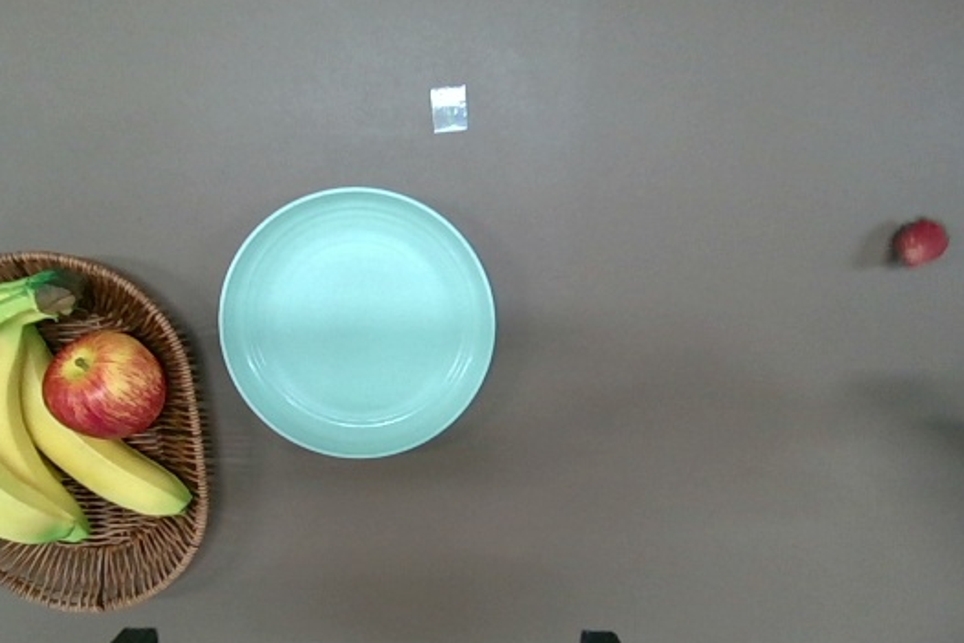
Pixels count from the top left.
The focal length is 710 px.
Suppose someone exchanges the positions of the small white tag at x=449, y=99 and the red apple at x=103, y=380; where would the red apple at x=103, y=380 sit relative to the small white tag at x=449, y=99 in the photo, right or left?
right
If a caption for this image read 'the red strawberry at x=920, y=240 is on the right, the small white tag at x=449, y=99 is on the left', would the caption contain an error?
no
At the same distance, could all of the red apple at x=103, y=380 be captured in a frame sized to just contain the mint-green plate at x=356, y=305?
yes
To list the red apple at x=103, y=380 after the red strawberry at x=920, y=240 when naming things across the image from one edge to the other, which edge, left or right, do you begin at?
right
